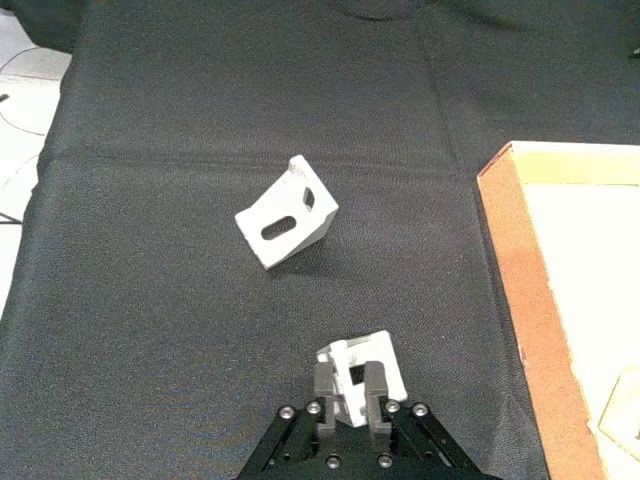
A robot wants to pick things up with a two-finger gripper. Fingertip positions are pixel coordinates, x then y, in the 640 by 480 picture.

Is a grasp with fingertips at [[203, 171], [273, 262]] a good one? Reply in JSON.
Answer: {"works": false, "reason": "slips"}

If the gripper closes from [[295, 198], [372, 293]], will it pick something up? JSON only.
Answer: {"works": false, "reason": "finger_hits_object"}

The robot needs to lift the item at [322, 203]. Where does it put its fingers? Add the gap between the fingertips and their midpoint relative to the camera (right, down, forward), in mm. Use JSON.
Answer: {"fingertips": [[267, 171], [332, 256]], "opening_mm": 62, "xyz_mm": [-11, -16, 220]}

